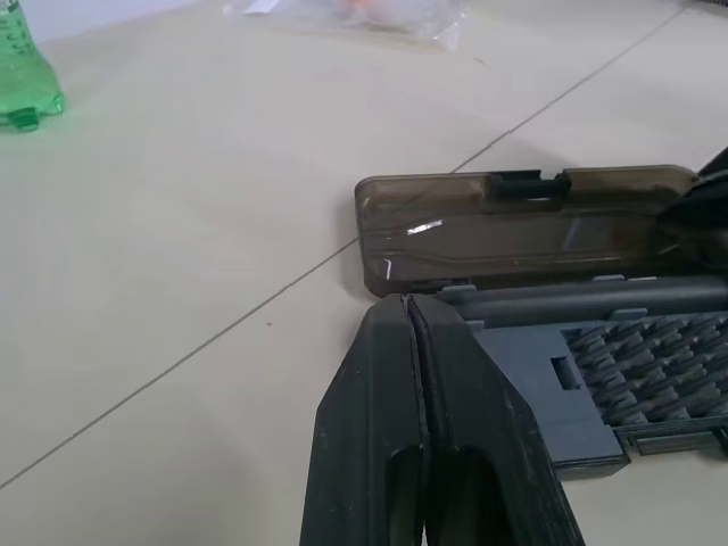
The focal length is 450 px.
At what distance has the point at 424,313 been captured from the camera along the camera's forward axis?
8.1cm

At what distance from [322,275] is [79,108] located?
259 mm

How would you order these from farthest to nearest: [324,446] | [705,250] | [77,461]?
[705,250]
[77,461]
[324,446]

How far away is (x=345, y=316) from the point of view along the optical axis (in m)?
0.20

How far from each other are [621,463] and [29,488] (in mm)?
205

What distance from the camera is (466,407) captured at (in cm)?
6.1

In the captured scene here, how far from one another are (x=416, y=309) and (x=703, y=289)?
17.5 cm

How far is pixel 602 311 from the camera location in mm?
186

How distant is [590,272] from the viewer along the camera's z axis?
0.721ft

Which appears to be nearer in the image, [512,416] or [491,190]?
[512,416]

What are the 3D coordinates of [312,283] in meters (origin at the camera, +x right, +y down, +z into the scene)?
(-0.025, 0.005, 0.217)

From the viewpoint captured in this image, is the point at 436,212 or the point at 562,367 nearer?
the point at 562,367

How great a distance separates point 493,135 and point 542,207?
0.274 ft

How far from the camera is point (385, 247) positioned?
0.738ft

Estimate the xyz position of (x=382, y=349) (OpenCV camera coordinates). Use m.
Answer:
(0.003, 0.012, 0.071)

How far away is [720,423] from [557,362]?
2.29 inches

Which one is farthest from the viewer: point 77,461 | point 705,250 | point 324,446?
point 705,250

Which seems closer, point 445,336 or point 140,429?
point 445,336

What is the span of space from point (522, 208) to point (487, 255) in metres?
0.05

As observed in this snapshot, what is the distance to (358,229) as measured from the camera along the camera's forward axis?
233mm

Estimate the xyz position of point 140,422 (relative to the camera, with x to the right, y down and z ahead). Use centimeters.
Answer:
(-8.6, 5.7, 17.0)

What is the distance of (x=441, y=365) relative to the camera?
0.221ft

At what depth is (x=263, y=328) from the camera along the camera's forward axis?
200 mm
